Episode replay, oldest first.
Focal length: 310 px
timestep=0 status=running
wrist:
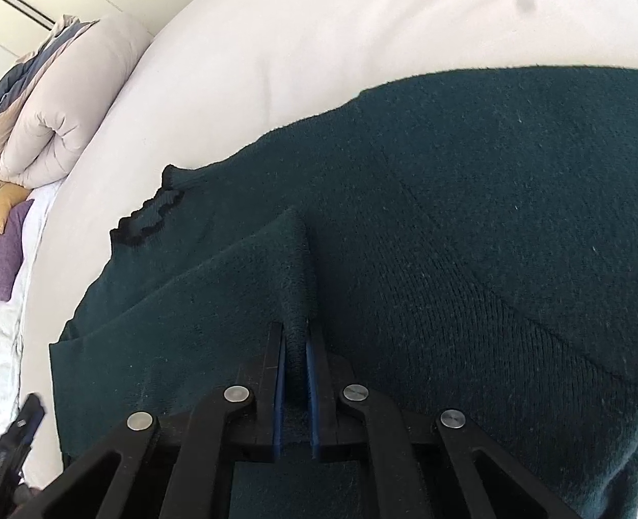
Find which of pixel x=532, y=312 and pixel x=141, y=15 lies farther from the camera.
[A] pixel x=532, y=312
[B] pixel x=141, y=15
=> B
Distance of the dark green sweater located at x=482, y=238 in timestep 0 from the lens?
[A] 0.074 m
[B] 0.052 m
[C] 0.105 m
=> C
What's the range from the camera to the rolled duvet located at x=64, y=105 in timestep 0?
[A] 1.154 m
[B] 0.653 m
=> B
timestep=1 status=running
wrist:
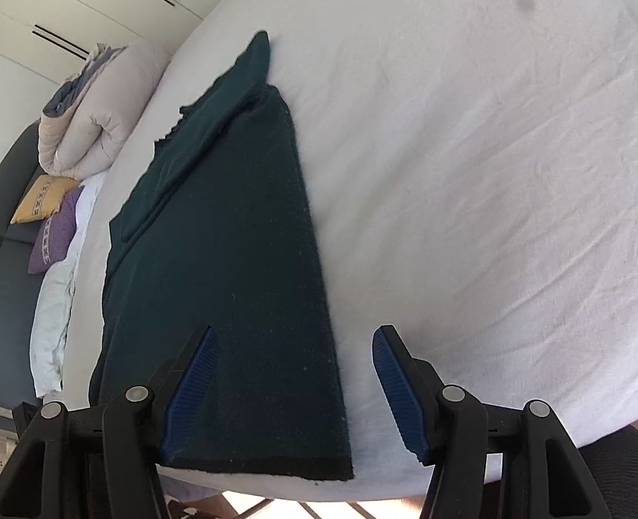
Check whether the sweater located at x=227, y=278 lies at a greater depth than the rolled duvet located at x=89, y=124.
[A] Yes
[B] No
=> B
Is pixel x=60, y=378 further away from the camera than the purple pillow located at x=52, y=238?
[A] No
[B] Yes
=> A
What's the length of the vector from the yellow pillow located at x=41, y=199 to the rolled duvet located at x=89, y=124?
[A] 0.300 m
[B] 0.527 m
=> B
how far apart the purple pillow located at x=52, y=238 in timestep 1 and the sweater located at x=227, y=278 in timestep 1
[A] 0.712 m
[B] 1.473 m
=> B
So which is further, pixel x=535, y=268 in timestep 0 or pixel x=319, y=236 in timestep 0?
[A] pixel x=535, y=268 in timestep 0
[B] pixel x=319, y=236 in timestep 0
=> B
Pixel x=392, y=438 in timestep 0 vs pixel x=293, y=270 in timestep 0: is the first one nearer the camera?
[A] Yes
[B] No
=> A
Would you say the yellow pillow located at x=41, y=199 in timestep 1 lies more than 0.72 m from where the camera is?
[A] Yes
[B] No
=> A
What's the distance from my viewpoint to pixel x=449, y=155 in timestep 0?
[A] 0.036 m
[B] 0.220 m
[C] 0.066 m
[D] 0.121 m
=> D
